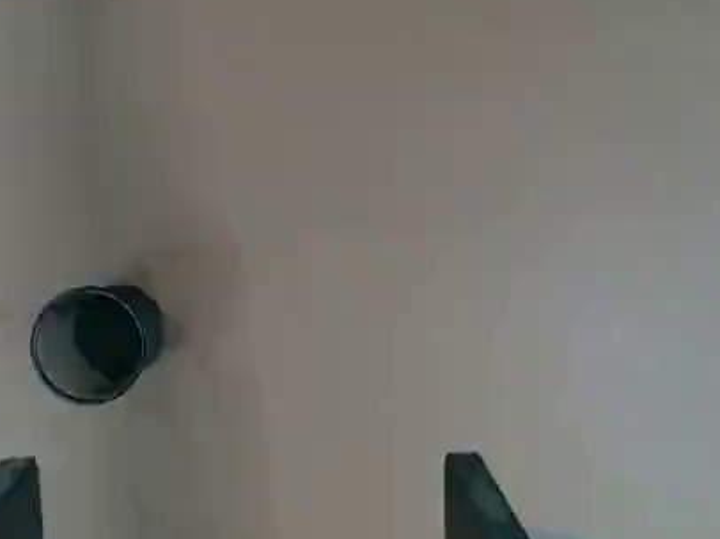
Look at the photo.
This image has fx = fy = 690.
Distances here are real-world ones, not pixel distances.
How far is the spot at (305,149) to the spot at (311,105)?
4.1cm
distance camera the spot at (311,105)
61.3cm
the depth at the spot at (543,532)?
63.6cm
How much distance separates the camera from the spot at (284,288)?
61.5cm
